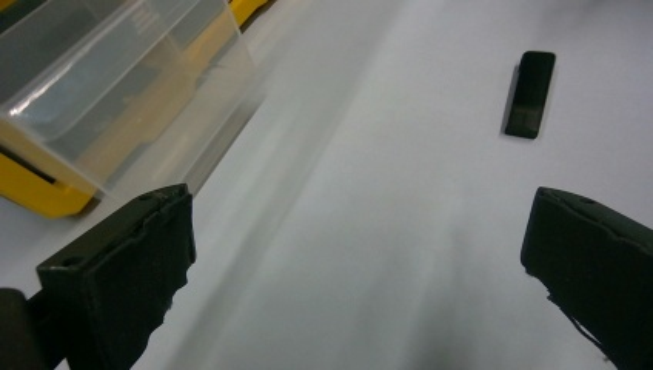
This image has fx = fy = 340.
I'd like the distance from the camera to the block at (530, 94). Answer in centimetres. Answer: 18.5 cm.
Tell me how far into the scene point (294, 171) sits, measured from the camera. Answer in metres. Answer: 0.200 m.
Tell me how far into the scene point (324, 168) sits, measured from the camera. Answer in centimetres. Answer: 19.7 cm.
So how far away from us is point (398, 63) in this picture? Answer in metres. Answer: 0.234 m.
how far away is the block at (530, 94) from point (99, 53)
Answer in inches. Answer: 8.2 in.
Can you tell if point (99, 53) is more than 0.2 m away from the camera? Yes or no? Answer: No.
